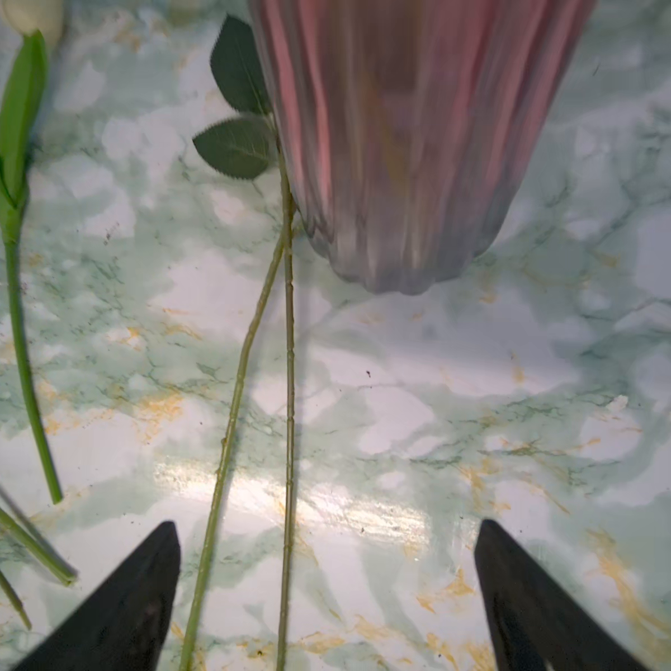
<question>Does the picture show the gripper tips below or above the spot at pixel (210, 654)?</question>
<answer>above</answer>
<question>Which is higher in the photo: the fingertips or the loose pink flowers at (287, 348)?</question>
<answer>the loose pink flowers at (287, 348)</answer>
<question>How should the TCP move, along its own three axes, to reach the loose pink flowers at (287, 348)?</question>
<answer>0.019 metres left, then 0.022 metres down, then 0.133 metres forward</answer>
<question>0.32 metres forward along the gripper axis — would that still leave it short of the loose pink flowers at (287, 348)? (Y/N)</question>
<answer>N</answer>
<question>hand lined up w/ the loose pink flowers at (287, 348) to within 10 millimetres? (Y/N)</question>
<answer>N</answer>
